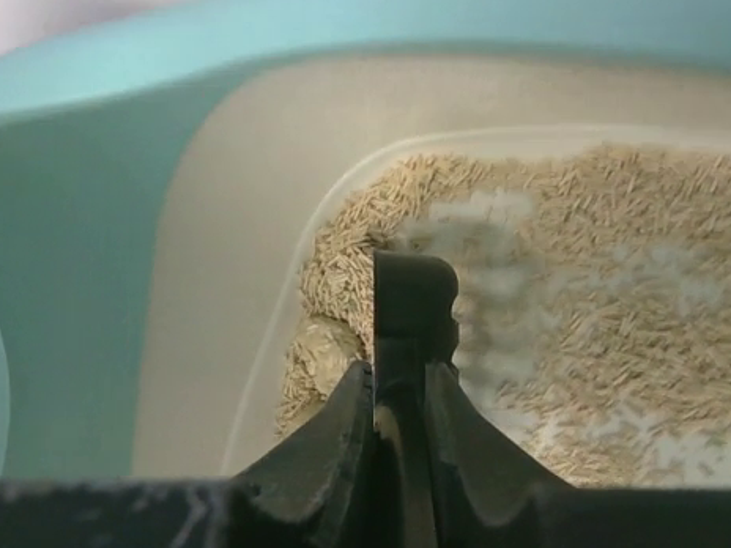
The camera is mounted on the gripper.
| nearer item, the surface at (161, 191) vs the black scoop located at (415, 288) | The black scoop located at (415, 288). |
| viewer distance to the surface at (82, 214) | 7.3 inches. |
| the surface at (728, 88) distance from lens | 6.2 inches. |
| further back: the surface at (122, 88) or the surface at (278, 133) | The surface at (278, 133). |
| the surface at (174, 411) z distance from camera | 9.8 inches. |
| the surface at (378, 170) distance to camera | 10.3 inches. |
